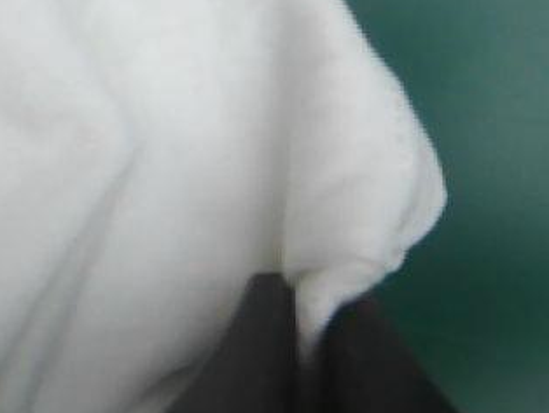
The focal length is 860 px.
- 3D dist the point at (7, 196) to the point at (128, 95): 2.4 cm
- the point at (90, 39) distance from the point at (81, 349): 4.8 cm
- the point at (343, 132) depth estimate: 12.4 cm
